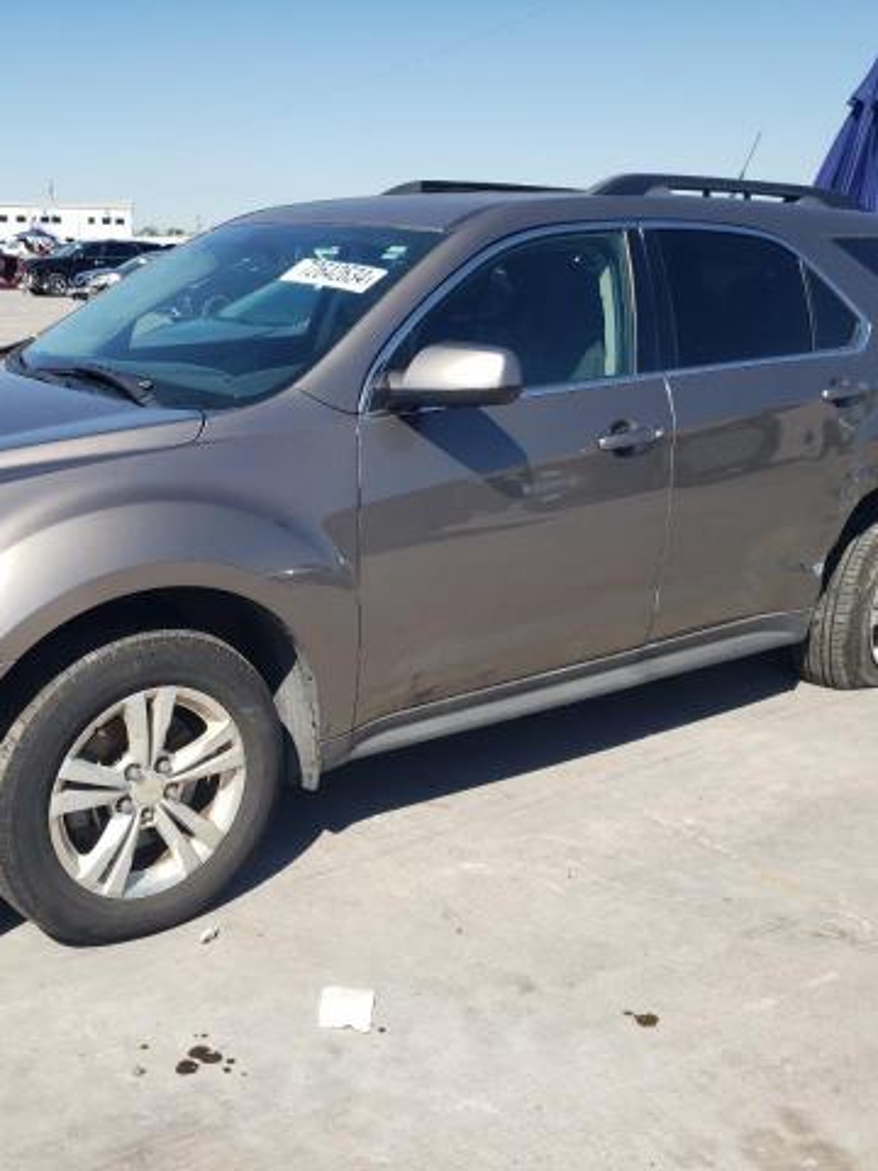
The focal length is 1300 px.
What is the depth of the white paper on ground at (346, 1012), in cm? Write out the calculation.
Endpoints: (317, 1009), (374, 1009)
True size: about 12.4 cm
Apparent size = 374 - 317 = 57 px
Depth = focal length * true size / apparent size = 1300 * 12.4 / 57 = 282.8 cm
